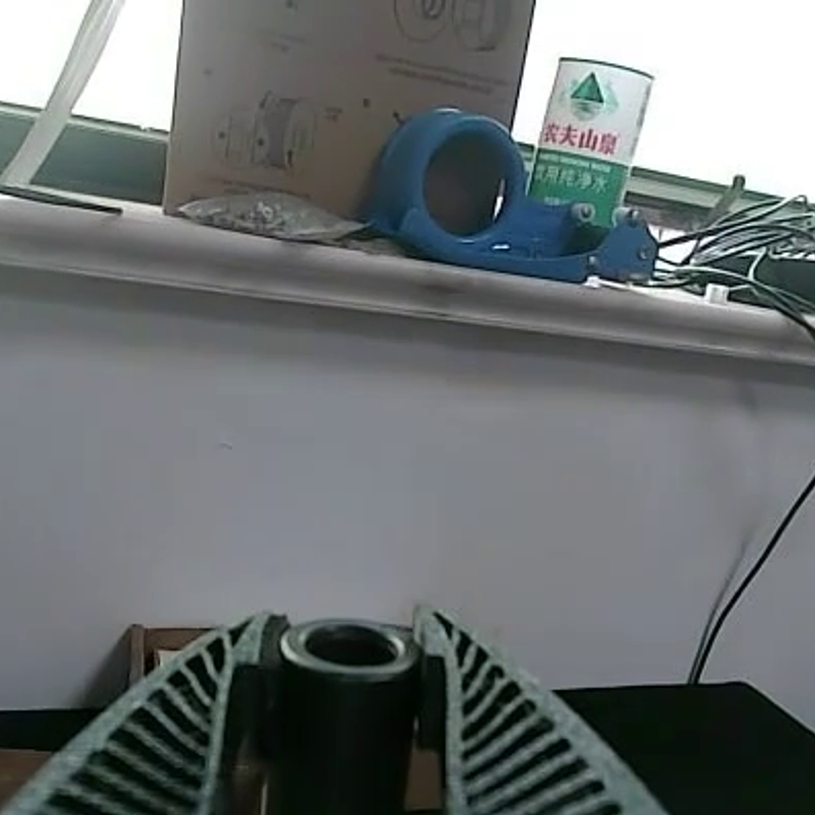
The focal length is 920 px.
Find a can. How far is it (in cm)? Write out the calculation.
Position in the image: (596, 140)
Endpoints: (542, 129), (636, 152)
Size in the image = √((636 - 542)² + (152 - 129)²) = 97 px
Actual size ≈ 5.6 cm
Distance from the camera = focal length · actual size / size in the image = 920 · 5.6 / 97 = 53.1 cm
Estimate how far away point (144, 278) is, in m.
0.429
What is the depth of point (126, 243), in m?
0.416
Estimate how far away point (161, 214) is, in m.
0.432
